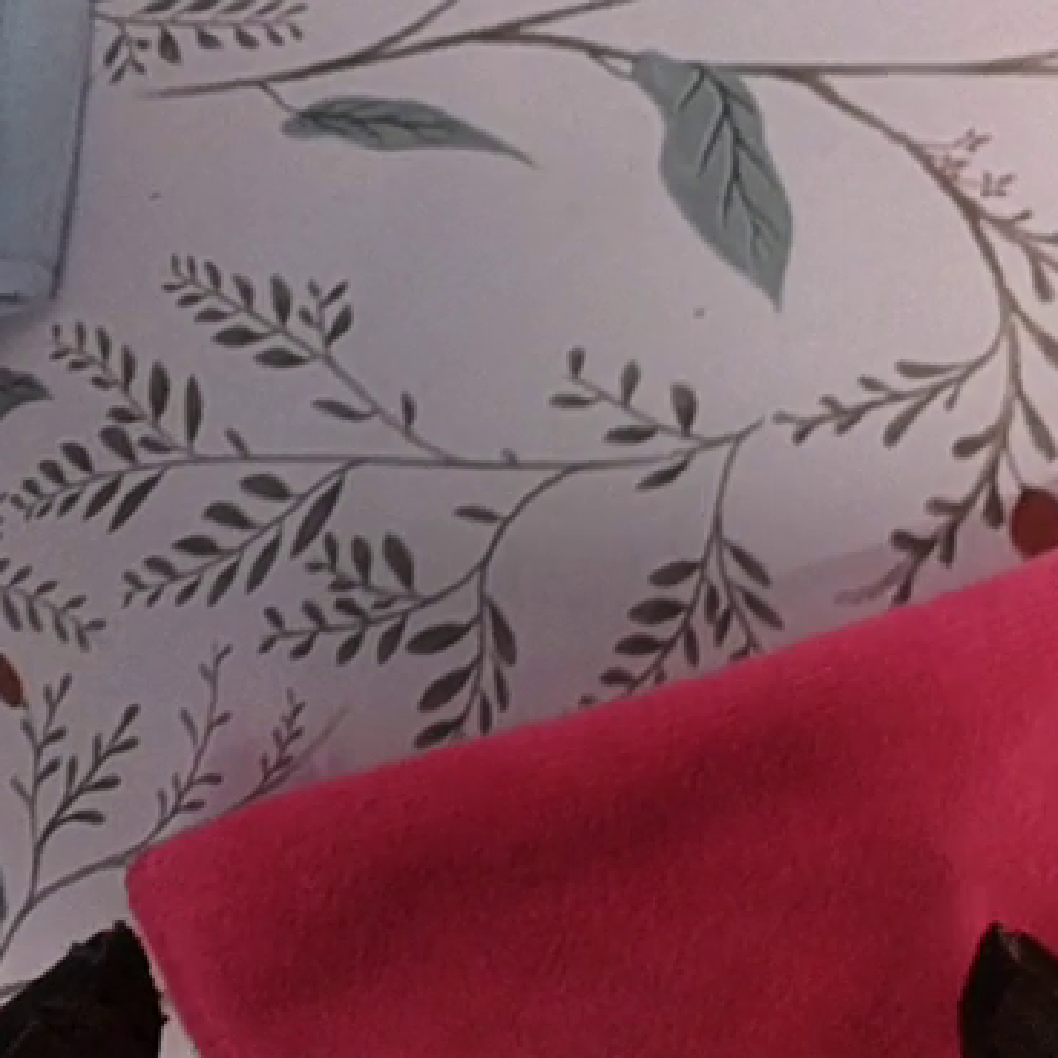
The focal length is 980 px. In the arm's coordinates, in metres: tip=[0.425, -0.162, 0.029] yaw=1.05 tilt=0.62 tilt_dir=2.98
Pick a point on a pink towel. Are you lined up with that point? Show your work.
Pink towel: at (628, 955)
Spot straight below the gripper: (593, 955)
Offset right in the picture ≈ 0.004 m
Offset up in the picture ≈ 0.000 m
Picture right, in the arm's axes = (cos(yaw), sin(yaw)) = (cos(1.05), sin(1.05)) = (0.498, 0.867)
Picture up, in the arm's axes = (-sin(yaw), cos(yaw)) = (-0.867, 0.498)
Move = offset right * picture right + offset up * picture up = 0.004 * (0.498, 0.867) + 0.000 * (-0.867, 0.498) = (0.002, 0.003) m
Goal = tip + move = (0.425, -0.162) + (0.002, 0.003) = (0.427, -0.159) m
Distance to move = sqrt(0.002^2 + 0.003^2) = 0.004 m
Lined up (within 0.02 m)? 0.004 < 0.02, so yes
